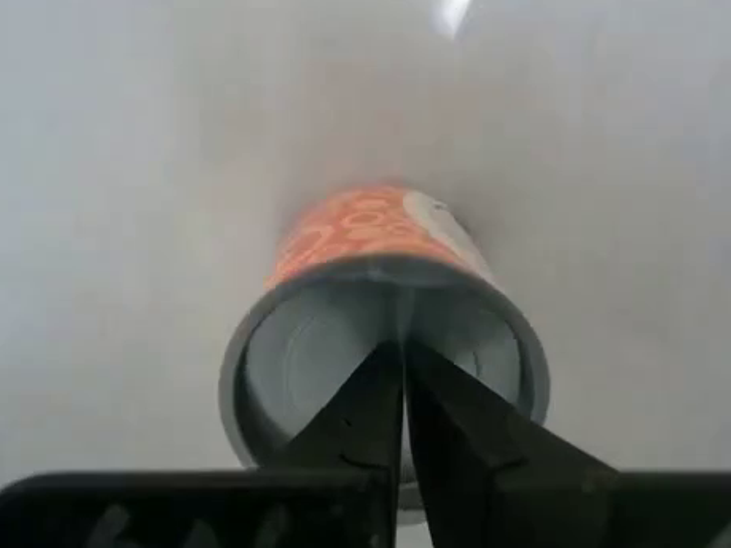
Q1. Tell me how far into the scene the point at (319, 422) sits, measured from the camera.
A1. approx. 2.7 inches

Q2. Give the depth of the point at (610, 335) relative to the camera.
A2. approx. 6.6 inches

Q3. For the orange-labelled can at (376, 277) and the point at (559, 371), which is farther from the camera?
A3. the point at (559, 371)

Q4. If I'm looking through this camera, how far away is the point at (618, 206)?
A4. approx. 5.9 inches

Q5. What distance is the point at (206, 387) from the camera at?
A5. approx. 6.7 inches

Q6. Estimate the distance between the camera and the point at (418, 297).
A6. approx. 4.2 inches

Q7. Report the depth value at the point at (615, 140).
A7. approx. 5.6 inches

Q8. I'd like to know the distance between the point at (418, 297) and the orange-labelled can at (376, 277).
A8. approx. 0.4 inches

